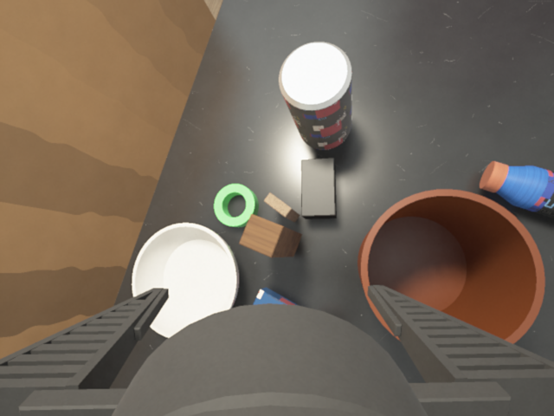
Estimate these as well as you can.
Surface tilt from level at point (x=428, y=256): 0 degrees
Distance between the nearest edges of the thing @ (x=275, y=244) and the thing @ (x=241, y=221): 31 mm
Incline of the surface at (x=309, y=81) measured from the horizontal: 0 degrees
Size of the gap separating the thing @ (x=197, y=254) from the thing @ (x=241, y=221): 17 mm
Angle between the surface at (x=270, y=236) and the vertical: 90 degrees
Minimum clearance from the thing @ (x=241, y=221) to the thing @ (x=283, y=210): 23 mm
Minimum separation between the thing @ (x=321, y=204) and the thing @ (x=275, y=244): 18 mm
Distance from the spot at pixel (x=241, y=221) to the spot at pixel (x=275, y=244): 119 mm
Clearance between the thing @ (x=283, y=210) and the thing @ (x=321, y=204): 6 mm
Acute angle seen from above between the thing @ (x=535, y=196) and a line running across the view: 23 degrees
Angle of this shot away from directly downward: 15 degrees
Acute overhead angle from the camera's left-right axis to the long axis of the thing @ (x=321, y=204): 90 degrees
